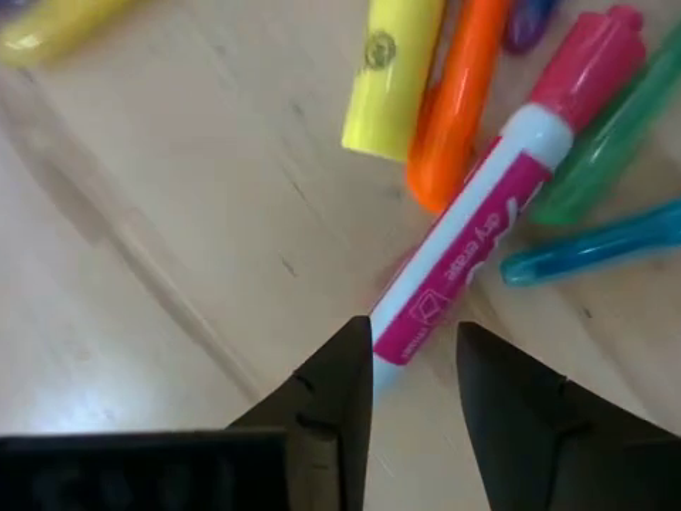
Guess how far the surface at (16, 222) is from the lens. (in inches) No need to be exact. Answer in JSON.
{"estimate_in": 7}

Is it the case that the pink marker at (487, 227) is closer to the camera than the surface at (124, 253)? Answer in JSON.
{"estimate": true}

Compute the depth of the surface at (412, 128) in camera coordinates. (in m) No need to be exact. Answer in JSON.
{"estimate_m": 0.12}

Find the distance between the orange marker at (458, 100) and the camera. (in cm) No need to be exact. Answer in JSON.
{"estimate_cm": 12}

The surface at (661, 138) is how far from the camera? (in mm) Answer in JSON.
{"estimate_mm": 112}

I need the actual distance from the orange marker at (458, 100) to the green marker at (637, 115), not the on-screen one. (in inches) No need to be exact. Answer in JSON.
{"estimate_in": 2}

